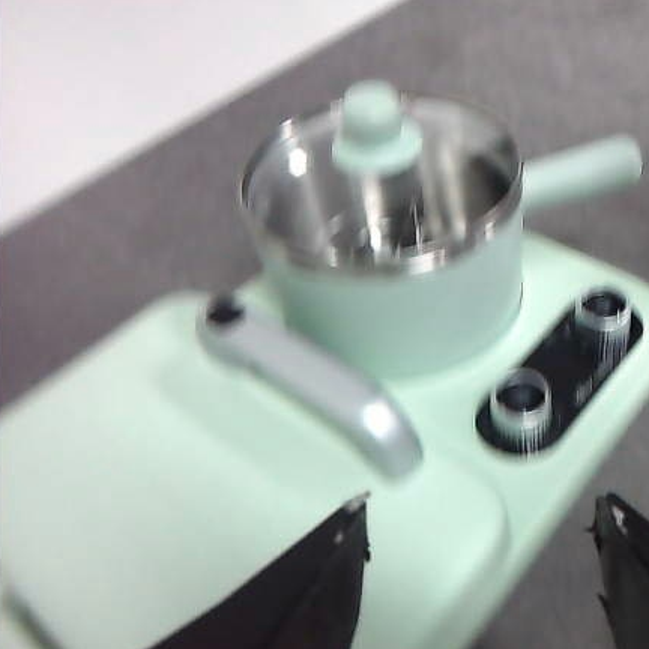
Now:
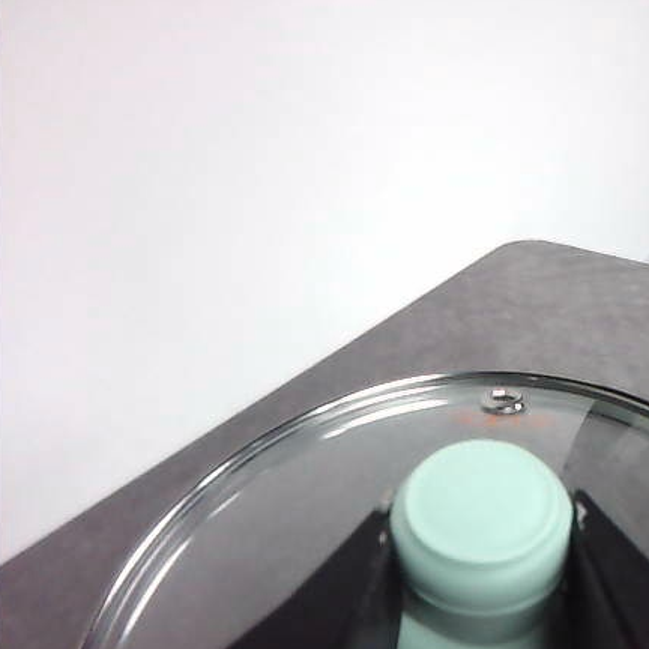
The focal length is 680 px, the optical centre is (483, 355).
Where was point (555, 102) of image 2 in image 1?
out of view
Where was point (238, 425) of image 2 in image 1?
[239, 98]
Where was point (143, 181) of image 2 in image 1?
out of view
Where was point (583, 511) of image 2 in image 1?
on the gripper
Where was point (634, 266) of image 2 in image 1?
out of view
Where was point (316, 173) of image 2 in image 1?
out of view
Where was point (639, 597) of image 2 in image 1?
on the gripper
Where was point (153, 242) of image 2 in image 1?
out of view
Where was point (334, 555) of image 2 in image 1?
on the gripper
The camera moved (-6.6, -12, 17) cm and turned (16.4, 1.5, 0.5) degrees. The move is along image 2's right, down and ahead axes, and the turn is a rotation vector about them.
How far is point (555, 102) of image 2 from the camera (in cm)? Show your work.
Match in image 1: out of view, so can't triangulate
Estimated depth ≈ 92.0 cm
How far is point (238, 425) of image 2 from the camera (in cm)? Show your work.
Match in image 1: (239, 98)
Lens distortion: small
Corrected for the turn = (239, 98) rotated by (-16.4, -1.5, -0.5) degrees = (233, 305)
Disparity in y = 305 - 425 = -120 px
Pixels from centre = 305 - 355 = -50 px
Depth = (focal length * move down - pixels from centre * move ahead) / disparity = (680 * (-12) - (-50) * 17) / (-120) = (-8160 - (-850)) / (-120) = -7310 / (-120) = 60.9 cm
